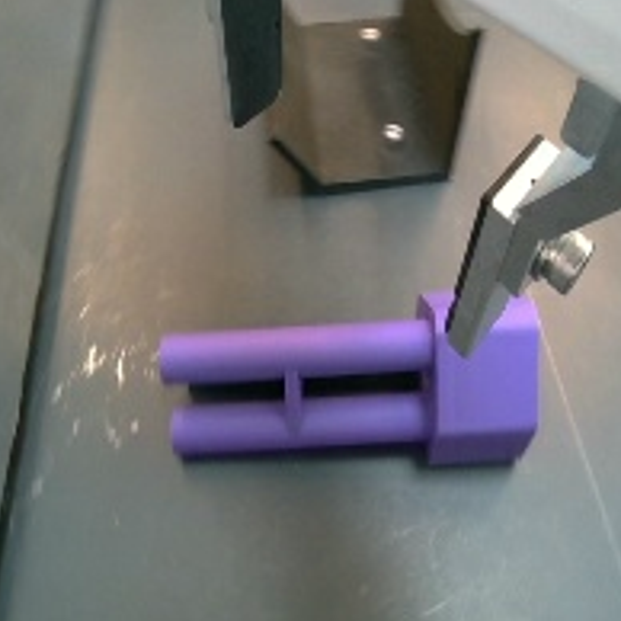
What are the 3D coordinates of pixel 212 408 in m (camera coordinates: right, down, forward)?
(-0.042, 0.031, 0.216)

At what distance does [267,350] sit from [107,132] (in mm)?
184

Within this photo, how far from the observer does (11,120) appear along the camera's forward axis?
27.2 centimetres

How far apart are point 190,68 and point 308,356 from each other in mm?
213

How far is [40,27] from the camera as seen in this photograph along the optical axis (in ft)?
1.026

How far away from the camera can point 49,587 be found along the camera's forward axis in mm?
200

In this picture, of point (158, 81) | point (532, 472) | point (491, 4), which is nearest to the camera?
point (491, 4)

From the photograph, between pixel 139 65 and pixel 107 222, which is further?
pixel 139 65

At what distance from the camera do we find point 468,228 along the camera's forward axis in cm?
27.9

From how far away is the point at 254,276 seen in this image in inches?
10.42

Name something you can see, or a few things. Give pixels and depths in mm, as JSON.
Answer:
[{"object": "fixture", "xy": [363, 107], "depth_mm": 311}]

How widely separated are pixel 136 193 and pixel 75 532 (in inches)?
5.71

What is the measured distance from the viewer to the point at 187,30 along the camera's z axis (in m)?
0.359

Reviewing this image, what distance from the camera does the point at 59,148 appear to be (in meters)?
0.288

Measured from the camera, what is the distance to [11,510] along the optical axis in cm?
21.3

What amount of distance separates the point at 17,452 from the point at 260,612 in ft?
0.398

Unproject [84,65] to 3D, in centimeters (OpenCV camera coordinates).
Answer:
(-15.4, -12.6, 33.9)

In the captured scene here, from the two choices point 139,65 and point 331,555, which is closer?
point 331,555
